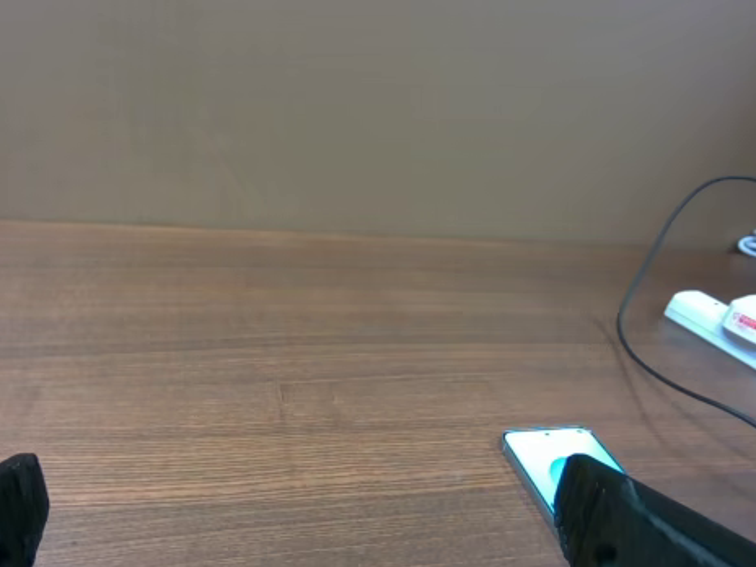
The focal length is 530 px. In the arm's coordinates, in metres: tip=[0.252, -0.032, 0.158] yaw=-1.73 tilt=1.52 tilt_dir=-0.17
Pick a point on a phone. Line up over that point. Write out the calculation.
Phone: pixel (540, 447)
Going straight down, the gripper lands: below the image
Error right in the image ≈ 0.175 m
Error up in the image ≈ 0.186 m
Image right, in the arm's axes = (cos(yaw), sin(yaw)) = (cos(-1.73), sin(-1.73)) = (-0.159, -0.987)
Image up, in the arm's axes = (-sin(yaw), cos(yaw)) = (0.987, -0.159)
Move = error right × image right + error up × image up = 0.175 × (-0.159, -0.987) + 0.186 × (0.987, -0.159) = (0.156, -0.202) m
New position = tip + move = (0.252, -0.032) + (0.156, -0.202) = (0.408, -0.234) m
Distance to move = √(0.156² + (-0.202)²) = 0.255 m
Lined up before the move (within 0.02 m)? 0.255 ≥ 0.02, so no
